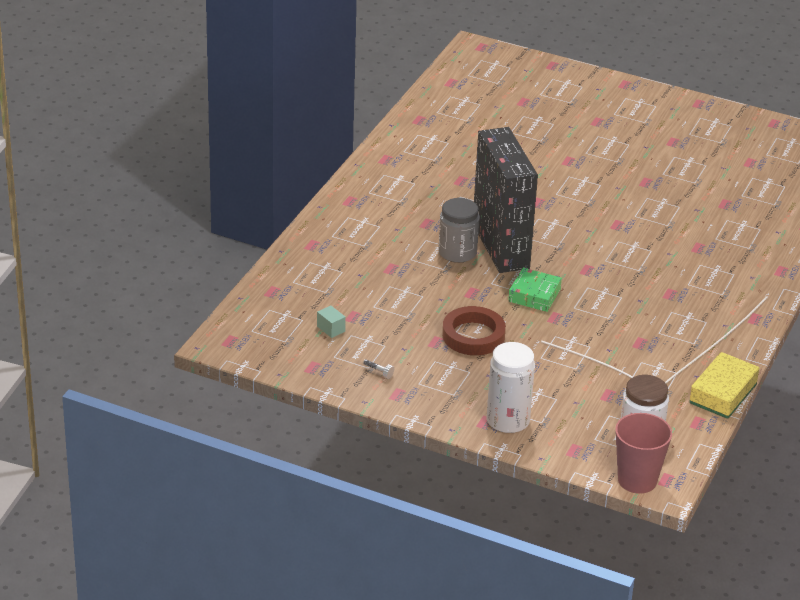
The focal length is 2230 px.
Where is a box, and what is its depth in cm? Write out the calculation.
Position in the image: (505, 199)
Opposite edges: (500, 272), (509, 127)
Span in pixels = √((509 - 500)² + (272 - 127)²) = 145 px
True span ≈ 26.3 cm
Distance = focal length · true span / span in pixels = 2230 · 26.3 / 145 = 404.5 cm
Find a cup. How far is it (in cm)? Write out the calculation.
Position in the image: (641, 450)
Opposite edges: (644, 413), (644, 492)
Span in pixels = 492 - 413 = 79 px
True span ≈ 12.7 cm
Distance = focal length · true span / span in pixels = 2230 · 12.7 / 79 = 358.5 cm
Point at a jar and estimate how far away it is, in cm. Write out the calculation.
Position in the image: (458, 230)
Opposite edges: (457, 262), (460, 198)
Span in pixels = √((460 - 457)² + (262 - 198)²) = 64 px
True span ≈ 11.7 cm
Distance = focal length · true span / span in pixels = 2230 · 11.7 / 64 = 407.7 cm
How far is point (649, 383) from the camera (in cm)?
366.8
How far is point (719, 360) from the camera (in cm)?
381.5
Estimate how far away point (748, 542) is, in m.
4.658
